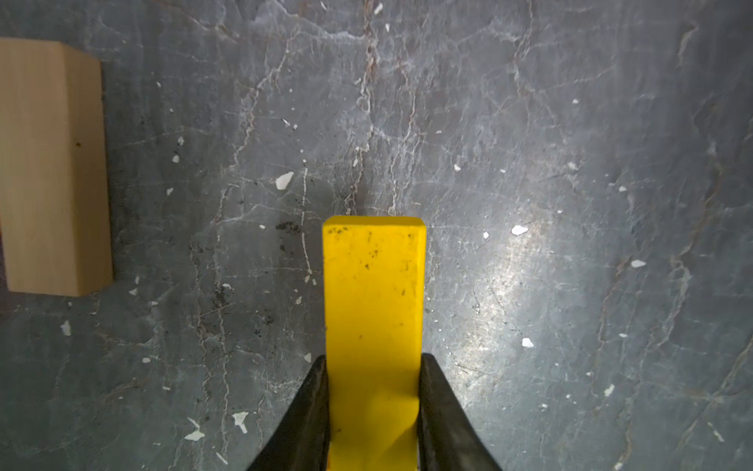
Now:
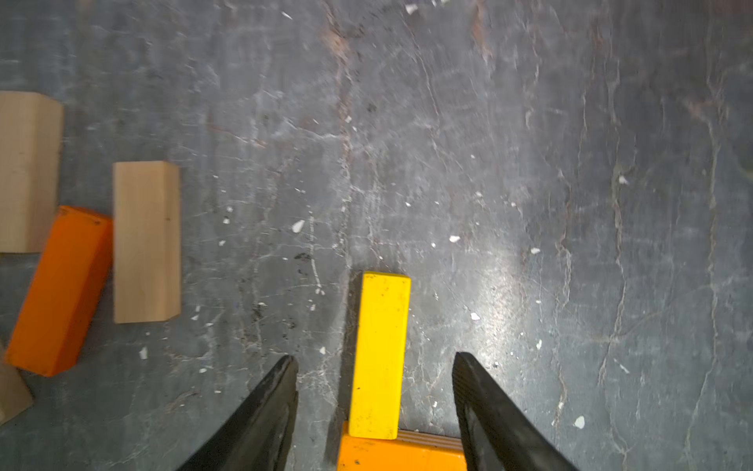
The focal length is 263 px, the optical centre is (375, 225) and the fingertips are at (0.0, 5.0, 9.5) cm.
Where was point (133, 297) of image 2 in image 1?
[31, 255]
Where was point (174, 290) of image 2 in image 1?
[101, 251]
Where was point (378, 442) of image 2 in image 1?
out of view
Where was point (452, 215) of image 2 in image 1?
[523, 193]
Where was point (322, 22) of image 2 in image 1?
out of view
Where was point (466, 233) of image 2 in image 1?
[539, 225]
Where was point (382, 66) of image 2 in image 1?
out of view
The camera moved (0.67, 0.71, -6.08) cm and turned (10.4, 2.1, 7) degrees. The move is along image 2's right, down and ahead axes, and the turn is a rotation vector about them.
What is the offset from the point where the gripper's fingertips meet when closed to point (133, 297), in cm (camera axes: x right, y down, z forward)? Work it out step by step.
Match in image 1: (31, 255)
Lens distortion: small
With the camera's turn undone = (31, 255) rotated by (-10.4, -2.1, -7) degrees = (-7, 356)
Shift in x = -7 - 133 = -140 px
Pixels from centre = -7 - 375 = -382 px
Depth = (focal length × move right - pixels from centre × move ahead) / shift = (263 × 0.67 - (-382) × (-6.08)) / (-140) = (176.21 - 2322.56) / (-140) = -2146.35 / (-140) = 15.3 cm
Right of the camera ≈ -14.1 cm
Down from the camera ≈ 3.9 cm
From the fingertips = (right, down, depth) - fingertips = (-14.1, 3.9, 15.3) - (0.0, 5.0, 9.5) = (-14.1, -1.1, 5.8) cm
Would closing now pinch that exact spot? no
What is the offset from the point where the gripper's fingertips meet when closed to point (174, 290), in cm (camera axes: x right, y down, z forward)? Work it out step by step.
Match in image 1: (101, 251)
Lens distortion: small
With the camera's turn undone = (101, 251) rotated by (-10.4, -2.1, -7) degrees = (75, 340)
Shift in x = 75 - 174 = -99 px
Pixels from centre = 75 - 375 = -300 px
Depth = (focal length × move right - pixels from centre × move ahead) / shift = (263 × 0.67 - (-300) × (-6.08)) / (-99) = (176.21 - 1824) / (-99) = -1647.79 / (-99) = 16.6 cm
Right of the camera ≈ -12.7 cm
Down from the camera ≈ 3.8 cm
From the fingertips = (right, down, depth) - fingertips = (-12.7, 3.8, 16.6) - (0.0, 5.0, 9.5) = (-12.7, -1.2, 7.1) cm
Would closing now pinch that exact spot? no
